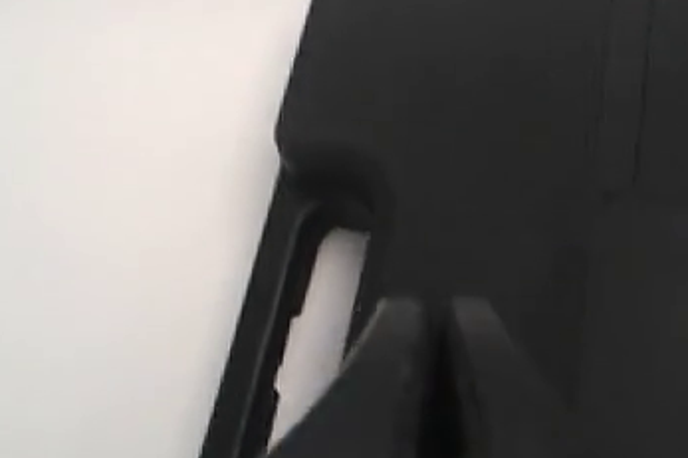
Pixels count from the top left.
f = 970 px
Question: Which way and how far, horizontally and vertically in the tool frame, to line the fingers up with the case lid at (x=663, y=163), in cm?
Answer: Right: 6.8 centimeters, down: 2.8 centimeters.

